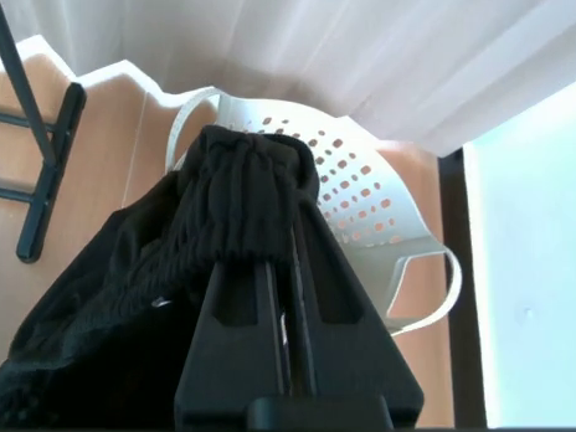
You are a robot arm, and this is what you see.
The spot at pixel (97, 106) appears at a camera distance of 88.8 centimetres.
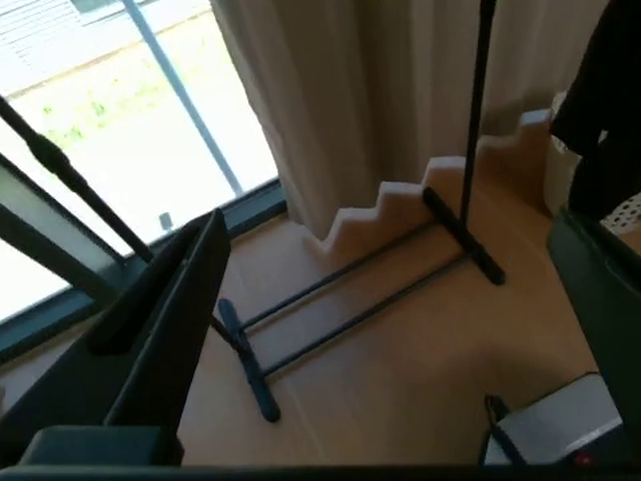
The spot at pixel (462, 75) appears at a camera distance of 122.3 centimetres.
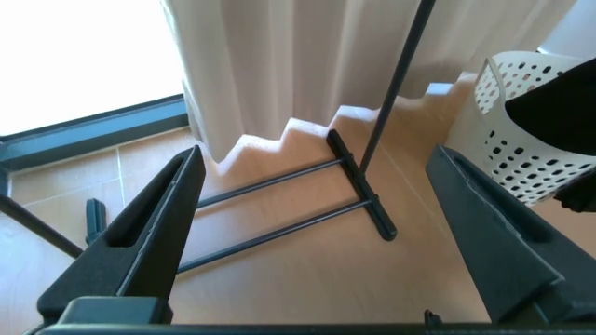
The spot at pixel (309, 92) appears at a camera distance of 96.5 centimetres.
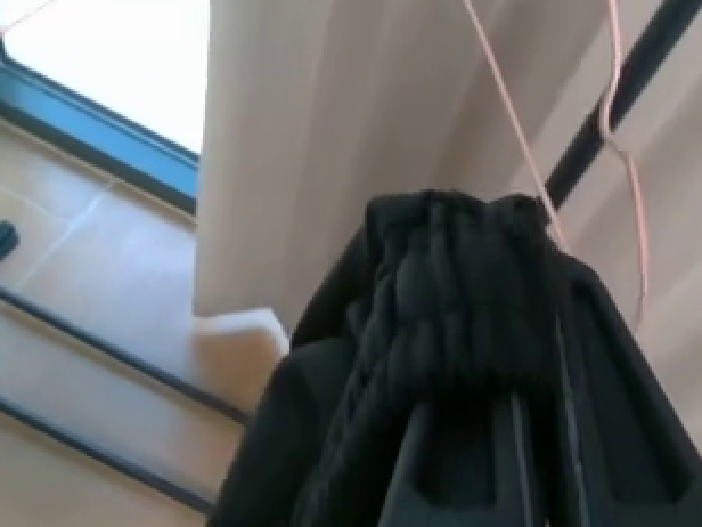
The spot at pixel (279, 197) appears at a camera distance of 115.3 centimetres.
